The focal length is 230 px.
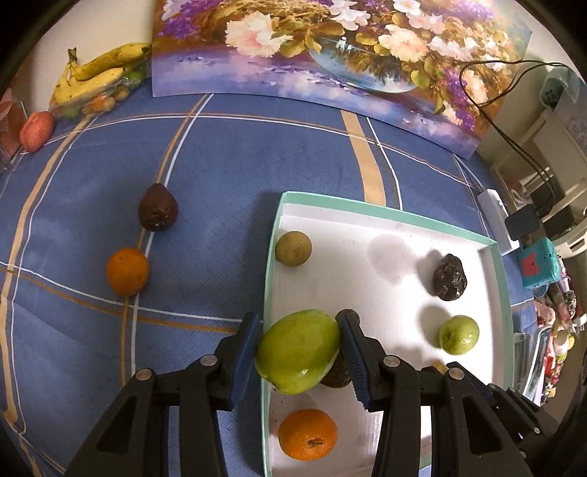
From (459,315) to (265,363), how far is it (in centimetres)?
17.9

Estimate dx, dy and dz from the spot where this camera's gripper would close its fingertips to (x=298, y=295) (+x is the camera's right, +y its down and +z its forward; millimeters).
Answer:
(2, -7, 35)

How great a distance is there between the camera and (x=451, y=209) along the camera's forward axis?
251 mm

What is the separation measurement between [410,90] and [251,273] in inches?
13.64

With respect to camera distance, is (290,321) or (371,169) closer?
(290,321)

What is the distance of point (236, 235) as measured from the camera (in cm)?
17.3

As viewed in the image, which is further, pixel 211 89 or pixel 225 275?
pixel 211 89

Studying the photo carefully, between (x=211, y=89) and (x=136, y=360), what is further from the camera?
(x=211, y=89)

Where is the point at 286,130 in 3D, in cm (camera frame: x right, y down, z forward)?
(-1.2, -14.7, 23.0)

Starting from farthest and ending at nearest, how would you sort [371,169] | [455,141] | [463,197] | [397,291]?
[455,141] → [463,197] → [371,169] → [397,291]

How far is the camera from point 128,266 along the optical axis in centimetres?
12.2

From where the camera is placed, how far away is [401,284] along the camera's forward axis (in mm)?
189

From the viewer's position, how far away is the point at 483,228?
26.6cm

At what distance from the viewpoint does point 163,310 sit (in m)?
0.141

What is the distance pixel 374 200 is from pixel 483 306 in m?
0.198

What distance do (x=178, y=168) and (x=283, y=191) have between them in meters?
0.105

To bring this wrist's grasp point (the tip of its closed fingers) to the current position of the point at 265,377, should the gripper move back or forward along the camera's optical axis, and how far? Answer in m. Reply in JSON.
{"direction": "back", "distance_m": 0.037}

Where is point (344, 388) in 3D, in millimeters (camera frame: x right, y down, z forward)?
(36, 98, 146)

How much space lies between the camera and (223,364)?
0.237ft

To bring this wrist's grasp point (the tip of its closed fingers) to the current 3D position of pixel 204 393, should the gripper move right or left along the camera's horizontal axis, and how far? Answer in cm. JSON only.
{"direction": "left", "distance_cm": 2.9}

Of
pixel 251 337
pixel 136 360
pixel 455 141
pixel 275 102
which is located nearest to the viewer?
pixel 251 337

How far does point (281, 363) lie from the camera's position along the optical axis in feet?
0.294

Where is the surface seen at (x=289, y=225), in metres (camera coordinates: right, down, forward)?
(-0.006, -0.026, 0.184)

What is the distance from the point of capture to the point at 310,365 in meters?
0.091

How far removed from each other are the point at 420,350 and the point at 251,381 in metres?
0.147

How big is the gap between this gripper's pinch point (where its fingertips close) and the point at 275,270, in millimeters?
47

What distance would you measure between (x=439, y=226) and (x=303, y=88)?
0.833ft
